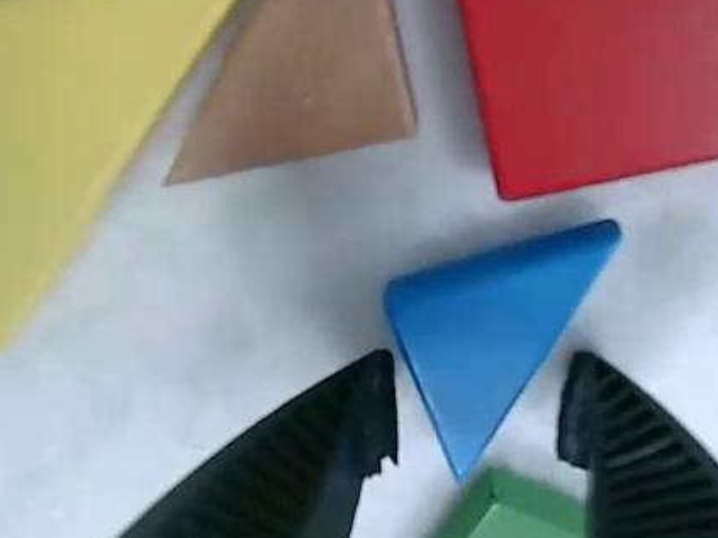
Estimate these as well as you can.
How far are the spot at (x=649, y=26) and the spot at (x=145, y=440) from each other? Use m. 0.106
What's the depth of the spot at (x=311, y=153) in this frame? Use m. 0.108
Is the spot at (x=484, y=160) less than 0.3 m out from the lens? Write 1 for yes and 0 for no. 1
